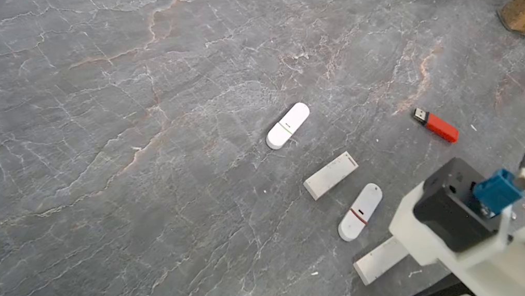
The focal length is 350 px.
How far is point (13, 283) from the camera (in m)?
0.210
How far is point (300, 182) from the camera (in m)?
0.306
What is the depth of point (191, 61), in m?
0.338
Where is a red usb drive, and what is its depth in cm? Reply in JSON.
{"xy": [436, 125], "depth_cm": 38.7}
